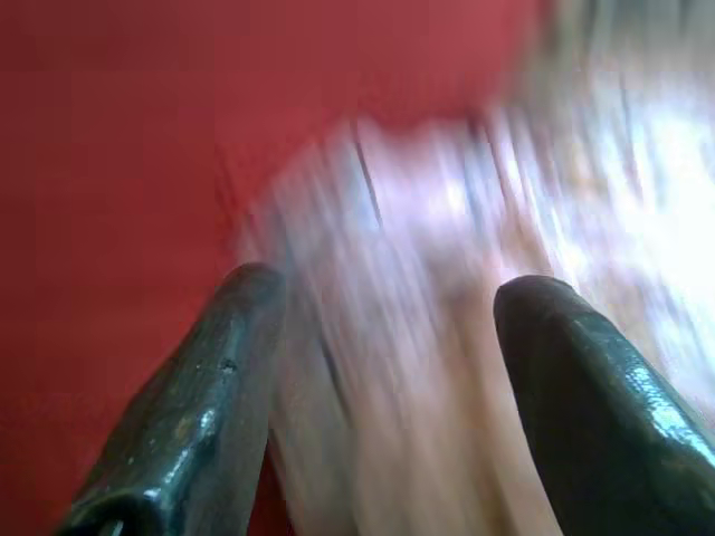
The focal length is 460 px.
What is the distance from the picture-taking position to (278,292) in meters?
0.093

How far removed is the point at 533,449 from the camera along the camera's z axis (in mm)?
85

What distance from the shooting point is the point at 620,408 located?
2.35 inches

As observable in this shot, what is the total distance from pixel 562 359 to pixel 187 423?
2.27 inches

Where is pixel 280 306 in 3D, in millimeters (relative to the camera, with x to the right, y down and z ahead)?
(-16, 8, 94)

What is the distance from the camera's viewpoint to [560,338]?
2.90 inches

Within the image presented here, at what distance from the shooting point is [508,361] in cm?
9.7

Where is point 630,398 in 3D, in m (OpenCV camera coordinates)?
(0.037, 0.017, 0.060)

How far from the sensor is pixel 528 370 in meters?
0.087

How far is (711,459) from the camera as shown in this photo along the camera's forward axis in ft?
0.174

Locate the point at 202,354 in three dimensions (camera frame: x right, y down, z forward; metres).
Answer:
(-0.023, 0.013, 0.065)

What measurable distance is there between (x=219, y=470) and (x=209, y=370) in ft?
0.044

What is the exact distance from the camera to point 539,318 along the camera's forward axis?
3.23 inches

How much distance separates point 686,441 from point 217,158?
363 millimetres

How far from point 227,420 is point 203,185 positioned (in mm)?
336

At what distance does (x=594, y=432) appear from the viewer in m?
0.064

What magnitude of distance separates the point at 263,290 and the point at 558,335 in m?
0.053

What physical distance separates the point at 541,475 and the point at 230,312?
0.063m
